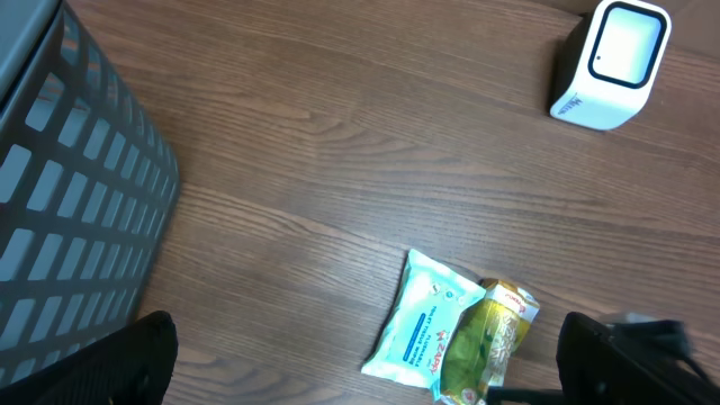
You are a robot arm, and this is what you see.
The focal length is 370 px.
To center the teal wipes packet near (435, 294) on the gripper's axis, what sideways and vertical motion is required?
Right: 7.5 cm / down: 17.4 cm
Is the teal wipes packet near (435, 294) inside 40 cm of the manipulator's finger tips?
Yep
